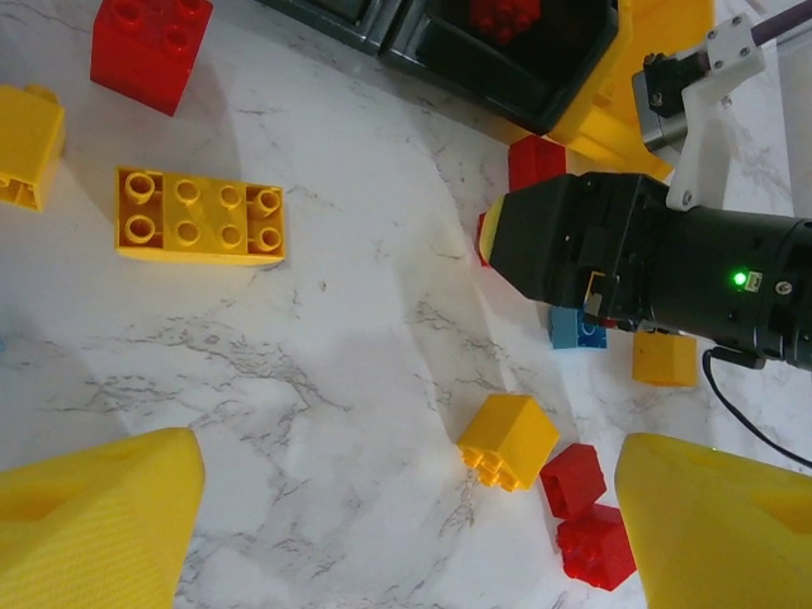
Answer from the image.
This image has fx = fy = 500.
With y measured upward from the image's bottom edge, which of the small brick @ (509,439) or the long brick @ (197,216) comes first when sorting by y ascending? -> the small brick
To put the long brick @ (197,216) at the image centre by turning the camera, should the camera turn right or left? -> left
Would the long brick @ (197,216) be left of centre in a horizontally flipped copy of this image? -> no
